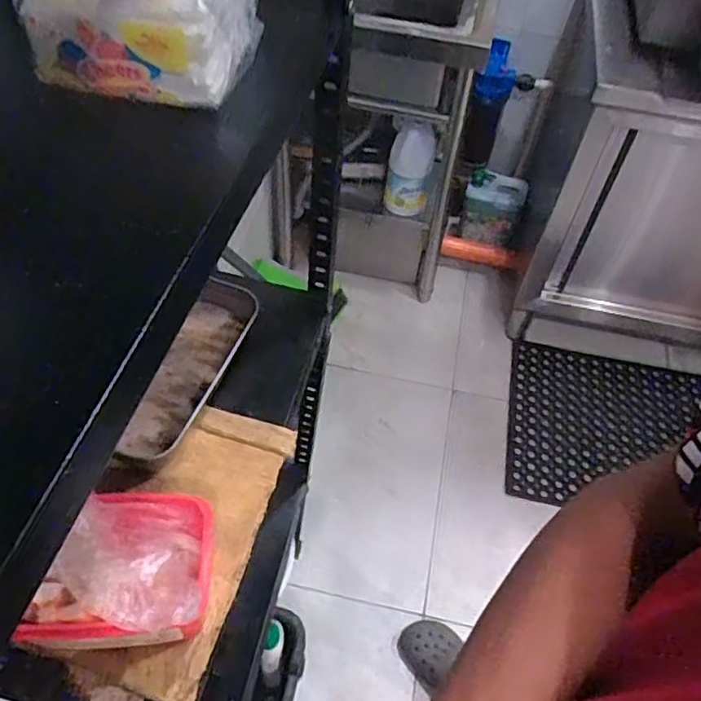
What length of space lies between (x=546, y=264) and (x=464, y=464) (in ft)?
1.807

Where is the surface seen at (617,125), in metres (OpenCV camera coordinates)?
(0.525, -0.444, 1.232)

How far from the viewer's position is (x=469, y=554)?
134.3 centimetres

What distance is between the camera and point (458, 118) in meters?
1.429

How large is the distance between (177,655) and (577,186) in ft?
4.294

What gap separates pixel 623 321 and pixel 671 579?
1477 mm

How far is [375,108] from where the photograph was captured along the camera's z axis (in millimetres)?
1455

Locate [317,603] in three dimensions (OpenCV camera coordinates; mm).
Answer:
(-68, 522, 1292)

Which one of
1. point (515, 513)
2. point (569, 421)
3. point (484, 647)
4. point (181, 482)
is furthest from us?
point (569, 421)

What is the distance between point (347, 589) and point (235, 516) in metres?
0.842

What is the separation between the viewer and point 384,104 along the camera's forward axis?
4.742 ft

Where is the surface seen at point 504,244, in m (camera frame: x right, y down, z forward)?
(0.470, -0.326, 1.916)

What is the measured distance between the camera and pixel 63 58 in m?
0.348

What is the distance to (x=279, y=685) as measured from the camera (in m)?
1.008

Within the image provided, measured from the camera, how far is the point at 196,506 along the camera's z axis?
1.614ft

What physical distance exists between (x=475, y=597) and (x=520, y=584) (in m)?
1.036

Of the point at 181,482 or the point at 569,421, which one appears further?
the point at 569,421

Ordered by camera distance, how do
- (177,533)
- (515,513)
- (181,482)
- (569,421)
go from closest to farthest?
(177,533)
(181,482)
(515,513)
(569,421)

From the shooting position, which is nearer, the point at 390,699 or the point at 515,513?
the point at 390,699

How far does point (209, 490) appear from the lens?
0.581m

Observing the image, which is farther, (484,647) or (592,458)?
(592,458)

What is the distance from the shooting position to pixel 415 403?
63.57 inches

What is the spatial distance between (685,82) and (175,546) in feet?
3.544
